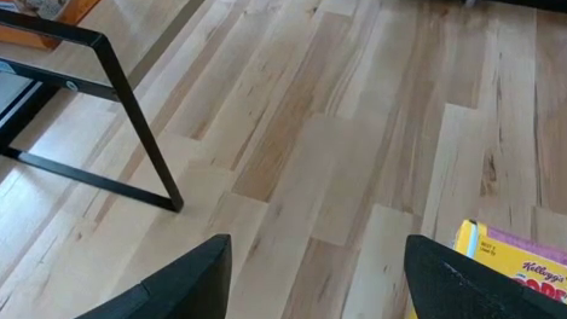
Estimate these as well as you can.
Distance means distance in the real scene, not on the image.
(1) How much is the distance from the spot at (227, 271) to the spot at (458, 3)?
Solution: 54.1 cm
(2) Compare the spot at (156, 289) with the spot at (279, 103): which one is closer to the camera?
Solution: the spot at (156, 289)
(3) Tell me how far into the scene the spot at (36, 187) sits, measured from the camera.
Solution: 36.8 cm
(4) Estimate, in the real 3D scene, the distance from the spot at (156, 289) to the spot at (215, 267).
Solution: 1.7 cm
(5) How far back from the lens is the spot at (215, 267)?
Solution: 8.6 cm
(6) How far off is the spot at (227, 271) from whoever took this picture?
Solution: 9.8 cm
(7) At what distance from the camera does the spot at (452, 221) appear?
Solution: 33.5 cm
(8) What's the z-distance of the spot at (458, 3) from the camera?
Solution: 52.1 cm
